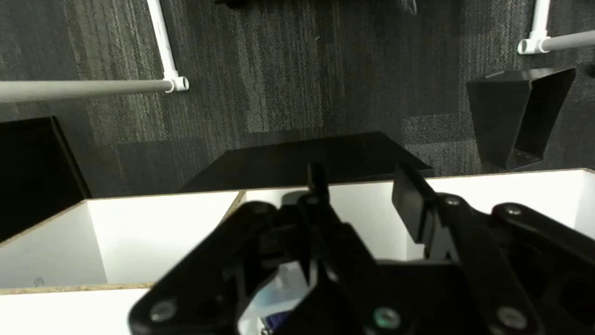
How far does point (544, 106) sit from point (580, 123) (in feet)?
1.024

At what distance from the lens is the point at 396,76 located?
1021 mm

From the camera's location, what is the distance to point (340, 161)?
75.4cm

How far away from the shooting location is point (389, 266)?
0.092 metres

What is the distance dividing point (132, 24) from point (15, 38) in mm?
374

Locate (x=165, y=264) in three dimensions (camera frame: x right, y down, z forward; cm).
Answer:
(-25.6, 18.3, 65.5)

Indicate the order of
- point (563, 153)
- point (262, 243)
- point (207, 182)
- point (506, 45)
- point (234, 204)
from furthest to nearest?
point (563, 153)
point (506, 45)
point (207, 182)
point (234, 204)
point (262, 243)

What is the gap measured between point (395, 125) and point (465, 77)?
0.242 metres

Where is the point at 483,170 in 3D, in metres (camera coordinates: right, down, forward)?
(0.583, 0.002, 1.077)

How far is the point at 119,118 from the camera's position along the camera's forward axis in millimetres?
1092

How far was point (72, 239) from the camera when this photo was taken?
1.920 ft

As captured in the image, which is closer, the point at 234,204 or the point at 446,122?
the point at 234,204

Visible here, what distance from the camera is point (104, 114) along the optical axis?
109.1 cm

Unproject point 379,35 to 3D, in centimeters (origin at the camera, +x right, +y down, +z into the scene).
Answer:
(23.5, -39.0, 99.5)

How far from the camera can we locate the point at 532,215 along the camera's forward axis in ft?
0.379

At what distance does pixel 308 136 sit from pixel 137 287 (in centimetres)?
79.9

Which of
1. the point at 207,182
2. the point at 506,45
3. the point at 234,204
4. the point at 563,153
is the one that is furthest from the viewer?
the point at 563,153

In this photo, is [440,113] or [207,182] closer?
[207,182]

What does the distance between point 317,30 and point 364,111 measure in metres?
0.278

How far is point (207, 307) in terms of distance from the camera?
0.081 metres

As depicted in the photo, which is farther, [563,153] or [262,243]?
[563,153]

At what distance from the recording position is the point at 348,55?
1.014 metres

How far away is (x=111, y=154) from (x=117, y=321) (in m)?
0.916
